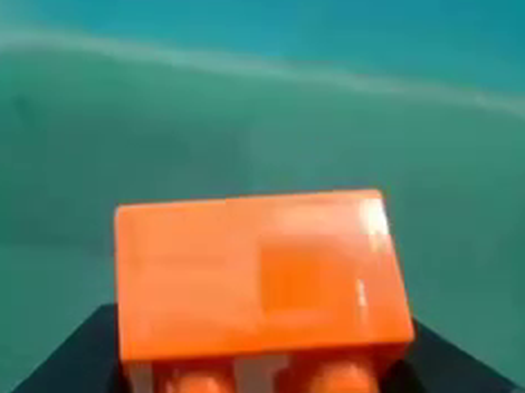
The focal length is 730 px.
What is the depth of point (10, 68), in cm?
17.6
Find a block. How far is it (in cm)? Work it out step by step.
Position in the image: (266, 318)
Opposite edges: (122, 349), (412, 329)
Apparent span = sqrt((412 - 122)^2 + (349 - 329)^2) = 291 px
True span: about 3.1 cm
Distance = focal length * true span / apparent span = 730 * 3.1 / 291 = 7.8 cm
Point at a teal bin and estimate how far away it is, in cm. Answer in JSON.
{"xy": [97, 39], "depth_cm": 17.7}
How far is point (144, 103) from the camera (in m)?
0.179
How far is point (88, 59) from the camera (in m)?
0.178
